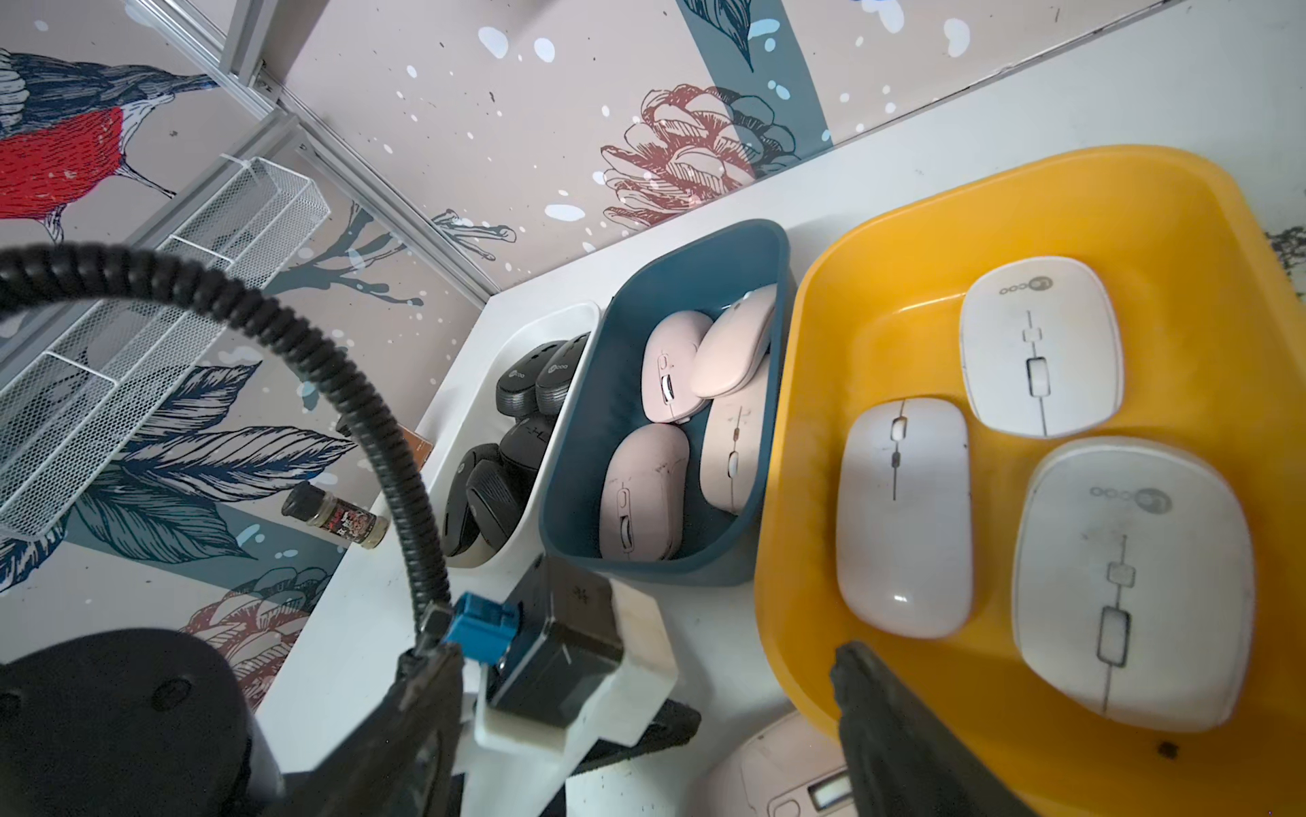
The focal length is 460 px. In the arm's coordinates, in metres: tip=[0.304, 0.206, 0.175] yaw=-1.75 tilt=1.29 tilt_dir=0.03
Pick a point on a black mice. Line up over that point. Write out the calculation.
Black mice: at (460, 523)
Where the gripper would land: (875, 769)
Error right in the image ≈ -0.268 m
Error up in the image ≈ 0.164 m
Image right, in the arm's axes = (cos(yaw), sin(yaw)) = (cos(-1.75), sin(-1.75)) = (-0.178, -0.984)
Image up, in the arm's axes = (-sin(yaw), cos(yaw)) = (0.984, -0.178)
Move = error right × image right + error up × image up = -0.268 × (-0.178, -0.984) + 0.164 × (0.984, -0.178) = (0.209, 0.235) m
Goal = tip + move = (0.304, 0.206) + (0.209, 0.235) = (0.513, 0.441) m
Distance to move = √(0.209² + 0.235²) = 0.314 m
Lined up to begin with (within 0.02 m)? 0.314 ≥ 0.02, so no
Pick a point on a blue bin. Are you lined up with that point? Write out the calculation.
Blue bin: at (732, 262)
Where the gripper would land: (875, 769)
Error right in the image ≈ 0.001 m
Error up in the image ≈ 0.292 m
Image right, in the arm's axes = (cos(yaw), sin(yaw)) = (cos(-1.75), sin(-1.75)) = (-0.178, -0.984)
Image up, in the arm's axes = (-sin(yaw), cos(yaw)) = (0.984, -0.178)
Move = error right × image right + error up × image up = 0.001 × (-0.178, -0.984) + 0.292 × (0.984, -0.178) = (0.287, -0.053) m
Goal = tip + move = (0.304, 0.206) + (0.287, -0.053) = (0.591, 0.153) m
Distance to move = √(0.287² + (-0.053)²) = 0.292 m
Lined up (within 0.02 m)? 0.292 ≥ 0.02, so no
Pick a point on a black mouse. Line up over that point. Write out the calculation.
Black mouse: at (560, 370)
Where the gripper would land: (875, 769)
Error right in the image ≈ -0.159 m
Error up in the image ≈ 0.259 m
Image right, in the arm's axes = (cos(yaw), sin(yaw)) = (cos(-1.75), sin(-1.75)) = (-0.178, -0.984)
Image up, in the arm's axes = (-sin(yaw), cos(yaw)) = (0.984, -0.178)
Move = error right × image right + error up × image up = -0.159 × (-0.178, -0.984) + 0.259 × (0.984, -0.178) = (0.283, 0.110) m
Goal = tip + move = (0.304, 0.206) + (0.283, 0.110) = (0.587, 0.316) m
Distance to move = √(0.283² + 0.110²) = 0.304 m
Lined up to begin with (within 0.02 m)? 0.304 ≥ 0.02, so no
